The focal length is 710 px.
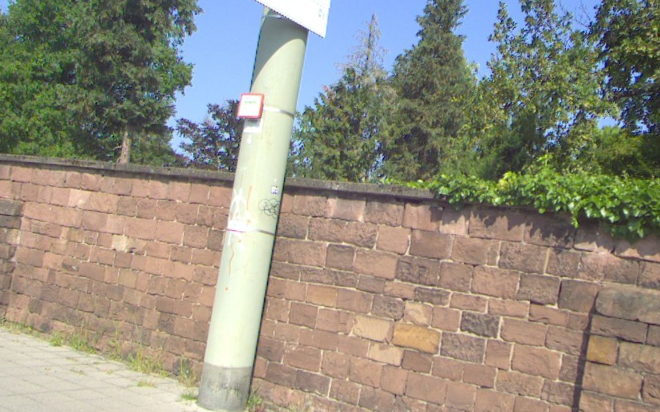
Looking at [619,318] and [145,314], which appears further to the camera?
[145,314]

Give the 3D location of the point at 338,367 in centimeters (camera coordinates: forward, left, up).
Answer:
(572, -8, -126)

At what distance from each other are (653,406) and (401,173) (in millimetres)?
22284

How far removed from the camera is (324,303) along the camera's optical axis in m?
5.89

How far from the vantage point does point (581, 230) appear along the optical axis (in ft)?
15.5

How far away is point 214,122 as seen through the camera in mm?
66048

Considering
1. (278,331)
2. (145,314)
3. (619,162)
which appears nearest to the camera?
(278,331)

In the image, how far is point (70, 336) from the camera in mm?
7765

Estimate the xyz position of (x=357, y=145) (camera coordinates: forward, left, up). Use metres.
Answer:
(26.05, -1.04, 2.11)

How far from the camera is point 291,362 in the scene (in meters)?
6.00

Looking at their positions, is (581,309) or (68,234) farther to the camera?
(68,234)

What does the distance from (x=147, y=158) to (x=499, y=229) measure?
53736mm

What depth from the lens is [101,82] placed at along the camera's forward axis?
17165 mm

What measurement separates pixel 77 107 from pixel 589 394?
14.9m

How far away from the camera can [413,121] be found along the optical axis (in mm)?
29754

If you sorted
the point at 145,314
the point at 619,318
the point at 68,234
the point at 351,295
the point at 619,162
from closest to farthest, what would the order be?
the point at 619,318
the point at 351,295
the point at 145,314
the point at 68,234
the point at 619,162

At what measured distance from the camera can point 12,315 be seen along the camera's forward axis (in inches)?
335

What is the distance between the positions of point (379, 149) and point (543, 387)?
2565 centimetres

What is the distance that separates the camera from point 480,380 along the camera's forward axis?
4.99 m

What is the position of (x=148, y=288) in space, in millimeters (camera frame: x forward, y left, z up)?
(7217, 1806, -804)

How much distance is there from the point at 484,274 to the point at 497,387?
787mm

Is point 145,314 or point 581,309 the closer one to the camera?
point 581,309

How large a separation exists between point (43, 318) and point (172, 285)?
6.77 ft
